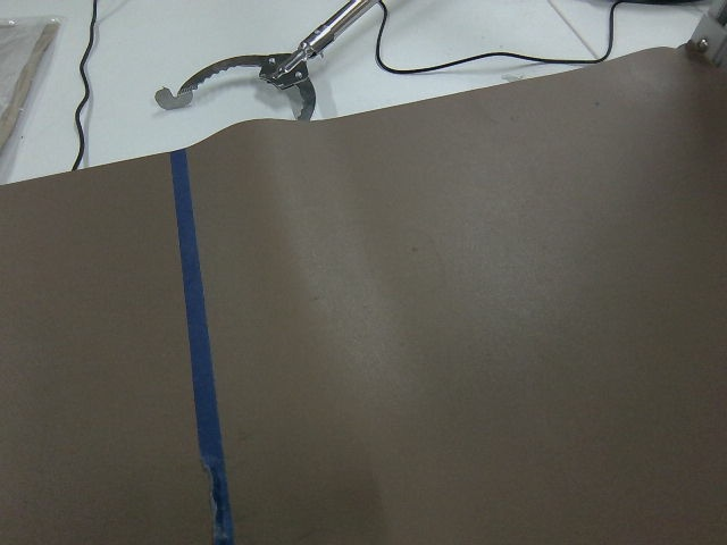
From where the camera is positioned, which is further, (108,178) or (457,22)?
(457,22)

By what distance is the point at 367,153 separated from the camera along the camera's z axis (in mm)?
333

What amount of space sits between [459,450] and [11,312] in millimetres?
239

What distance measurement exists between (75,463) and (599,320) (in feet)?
0.84

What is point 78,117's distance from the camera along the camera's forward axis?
512 mm

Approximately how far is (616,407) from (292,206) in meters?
0.20

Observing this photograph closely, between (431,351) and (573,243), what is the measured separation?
0.344 ft

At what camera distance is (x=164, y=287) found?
283 millimetres

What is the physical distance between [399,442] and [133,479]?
4.62 inches

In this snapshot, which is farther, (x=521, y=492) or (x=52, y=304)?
(x=52, y=304)

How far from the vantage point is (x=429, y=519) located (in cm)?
21.9

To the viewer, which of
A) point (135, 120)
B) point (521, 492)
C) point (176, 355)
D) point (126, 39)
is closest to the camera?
point (521, 492)

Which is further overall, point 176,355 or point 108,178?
point 108,178

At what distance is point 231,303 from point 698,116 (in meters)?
0.32

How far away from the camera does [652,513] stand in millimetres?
218

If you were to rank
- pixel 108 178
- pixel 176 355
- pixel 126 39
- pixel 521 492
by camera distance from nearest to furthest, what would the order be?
pixel 521 492, pixel 176 355, pixel 108 178, pixel 126 39

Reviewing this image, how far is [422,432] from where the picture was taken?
0.24 meters

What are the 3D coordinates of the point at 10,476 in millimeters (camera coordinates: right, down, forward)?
(-156, 89, 232)

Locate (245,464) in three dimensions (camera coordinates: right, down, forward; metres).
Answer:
(-0.052, 0.083, 0.232)

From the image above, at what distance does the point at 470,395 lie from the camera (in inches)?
9.72

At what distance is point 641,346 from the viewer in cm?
25.8

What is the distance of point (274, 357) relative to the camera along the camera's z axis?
259 millimetres

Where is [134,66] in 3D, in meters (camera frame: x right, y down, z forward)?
(-0.241, -0.220, 0.555)
